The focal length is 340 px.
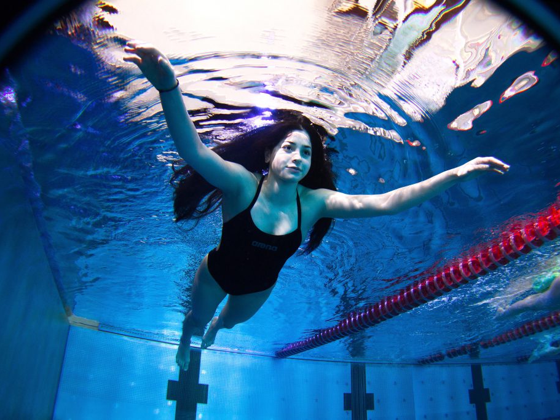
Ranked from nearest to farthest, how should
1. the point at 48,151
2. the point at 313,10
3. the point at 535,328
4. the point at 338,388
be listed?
the point at 313,10
the point at 48,151
the point at 535,328
the point at 338,388

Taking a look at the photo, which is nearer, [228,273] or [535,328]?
[228,273]

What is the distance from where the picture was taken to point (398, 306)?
7369mm

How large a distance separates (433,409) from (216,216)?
12.3m

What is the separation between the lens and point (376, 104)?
11.3 feet

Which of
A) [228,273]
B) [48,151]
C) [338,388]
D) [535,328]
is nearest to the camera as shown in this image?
[228,273]

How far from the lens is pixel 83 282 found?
27.9 feet

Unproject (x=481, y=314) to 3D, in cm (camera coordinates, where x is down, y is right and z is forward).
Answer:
(305, 587, 961)

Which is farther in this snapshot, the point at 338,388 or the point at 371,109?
the point at 338,388

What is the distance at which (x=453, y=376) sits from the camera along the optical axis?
13364mm

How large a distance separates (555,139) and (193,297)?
4579 mm

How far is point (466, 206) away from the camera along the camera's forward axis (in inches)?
194

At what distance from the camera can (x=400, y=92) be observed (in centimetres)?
328

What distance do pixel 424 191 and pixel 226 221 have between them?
168cm

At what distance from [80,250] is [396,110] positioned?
662 centimetres

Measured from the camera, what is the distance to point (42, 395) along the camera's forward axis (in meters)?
7.62

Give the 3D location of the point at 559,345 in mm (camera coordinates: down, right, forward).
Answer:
(4972, 10289, 11984)

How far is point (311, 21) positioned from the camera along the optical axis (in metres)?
2.76

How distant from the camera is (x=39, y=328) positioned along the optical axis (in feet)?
21.4

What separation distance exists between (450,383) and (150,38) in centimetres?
1540

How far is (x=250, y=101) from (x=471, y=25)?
2.09 m

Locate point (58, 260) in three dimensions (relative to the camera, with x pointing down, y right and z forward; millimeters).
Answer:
(1059, -4654, 7296)

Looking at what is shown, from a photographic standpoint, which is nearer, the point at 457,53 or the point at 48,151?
the point at 457,53
